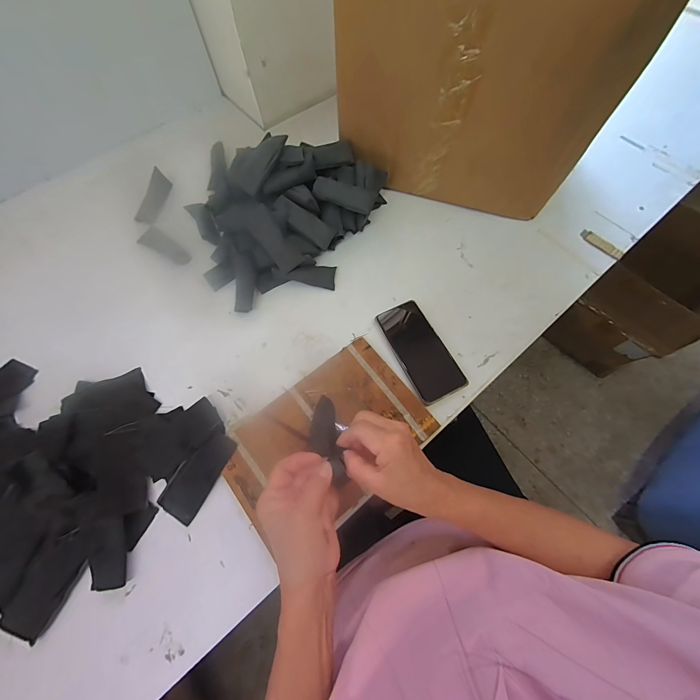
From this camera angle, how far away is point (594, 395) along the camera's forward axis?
1.214 meters

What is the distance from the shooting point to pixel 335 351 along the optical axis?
476 mm

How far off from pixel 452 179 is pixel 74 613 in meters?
0.821

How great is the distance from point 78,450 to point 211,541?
213 millimetres

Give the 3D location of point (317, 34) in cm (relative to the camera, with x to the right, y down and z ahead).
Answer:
(-6.6, -63.5, 61.6)

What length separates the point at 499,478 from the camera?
1.718 ft

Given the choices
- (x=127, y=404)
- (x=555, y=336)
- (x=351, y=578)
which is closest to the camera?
(x=351, y=578)

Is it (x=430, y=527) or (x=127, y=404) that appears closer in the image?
(x=430, y=527)

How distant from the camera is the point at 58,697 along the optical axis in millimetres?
345

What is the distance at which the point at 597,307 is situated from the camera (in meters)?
1.028

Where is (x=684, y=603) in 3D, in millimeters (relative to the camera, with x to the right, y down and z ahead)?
(215, 163, 197)

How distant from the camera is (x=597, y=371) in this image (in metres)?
1.221

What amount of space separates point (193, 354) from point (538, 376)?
1282 millimetres

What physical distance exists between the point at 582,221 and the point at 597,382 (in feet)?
3.068

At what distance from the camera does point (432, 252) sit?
0.567 m

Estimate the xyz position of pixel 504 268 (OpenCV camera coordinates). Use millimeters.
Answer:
(269, -142, 532)

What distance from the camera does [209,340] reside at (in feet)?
1.643

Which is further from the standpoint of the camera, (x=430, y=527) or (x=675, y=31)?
(x=675, y=31)

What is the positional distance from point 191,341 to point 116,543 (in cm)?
28.3

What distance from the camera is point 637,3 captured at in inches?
12.26

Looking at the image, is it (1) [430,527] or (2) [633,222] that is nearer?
(1) [430,527]

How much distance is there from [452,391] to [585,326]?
976mm

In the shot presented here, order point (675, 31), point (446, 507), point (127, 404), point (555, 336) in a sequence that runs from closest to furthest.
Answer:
point (446, 507) < point (127, 404) < point (675, 31) < point (555, 336)
